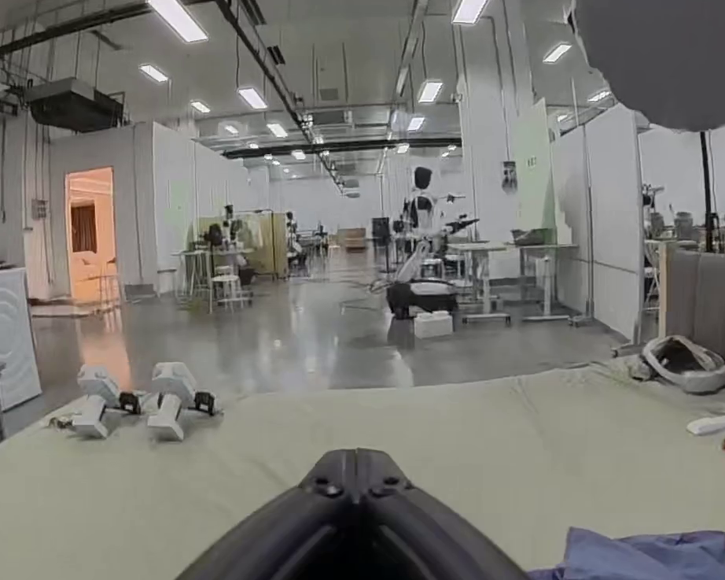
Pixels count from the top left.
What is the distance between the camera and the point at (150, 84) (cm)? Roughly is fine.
Roughly 702 centimetres
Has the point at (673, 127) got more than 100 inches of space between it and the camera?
No
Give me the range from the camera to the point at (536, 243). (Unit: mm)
Roughly 4017 millimetres
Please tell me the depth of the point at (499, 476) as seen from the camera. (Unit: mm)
Roughly 772 millimetres
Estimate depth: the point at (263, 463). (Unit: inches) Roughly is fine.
Roughly 35 inches
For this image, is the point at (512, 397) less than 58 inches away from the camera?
Yes
